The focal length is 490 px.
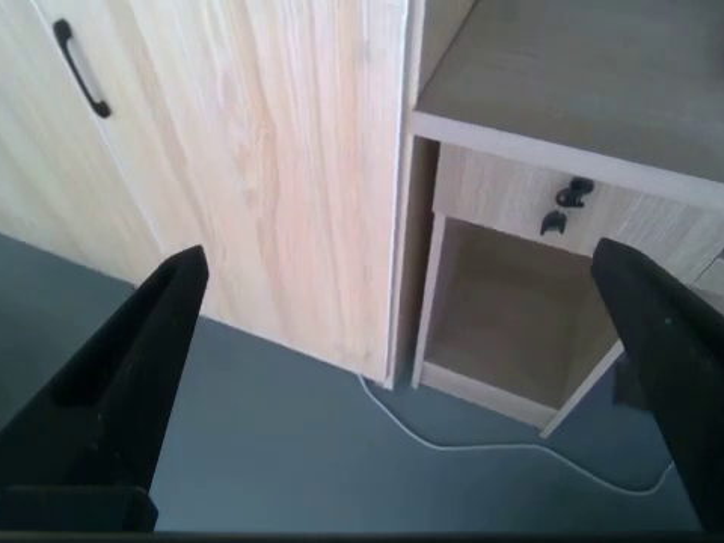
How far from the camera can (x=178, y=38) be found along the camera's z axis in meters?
0.519

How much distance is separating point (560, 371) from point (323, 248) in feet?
1.727

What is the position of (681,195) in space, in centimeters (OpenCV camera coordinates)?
(28.1, -6.7, 45.2)

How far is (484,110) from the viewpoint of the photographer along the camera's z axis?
0.489m

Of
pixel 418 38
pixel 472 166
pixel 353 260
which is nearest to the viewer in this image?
pixel 418 38

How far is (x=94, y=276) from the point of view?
1.177 m

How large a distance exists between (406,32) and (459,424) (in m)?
0.784

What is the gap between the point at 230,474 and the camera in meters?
0.938

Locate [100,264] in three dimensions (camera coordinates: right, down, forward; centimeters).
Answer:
(-54.5, -1.4, 104.6)

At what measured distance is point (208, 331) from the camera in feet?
3.659

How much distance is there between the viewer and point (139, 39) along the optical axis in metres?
0.541

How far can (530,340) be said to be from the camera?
973 millimetres

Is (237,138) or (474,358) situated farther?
(474,358)

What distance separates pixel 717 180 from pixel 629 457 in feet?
2.397

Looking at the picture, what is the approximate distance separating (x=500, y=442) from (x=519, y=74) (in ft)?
2.353

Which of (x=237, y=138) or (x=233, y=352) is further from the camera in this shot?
(x=233, y=352)

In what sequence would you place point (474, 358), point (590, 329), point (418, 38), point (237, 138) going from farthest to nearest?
1. point (474, 358)
2. point (590, 329)
3. point (237, 138)
4. point (418, 38)

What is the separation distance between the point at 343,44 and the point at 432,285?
0.382 m

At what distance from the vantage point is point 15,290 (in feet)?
3.782

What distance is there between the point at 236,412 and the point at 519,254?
26.67 inches

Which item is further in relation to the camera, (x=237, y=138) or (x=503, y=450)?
(x=503, y=450)

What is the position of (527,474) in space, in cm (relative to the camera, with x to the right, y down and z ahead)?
(31.3, 38.5, 95.8)

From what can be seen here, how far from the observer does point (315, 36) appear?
0.461 meters
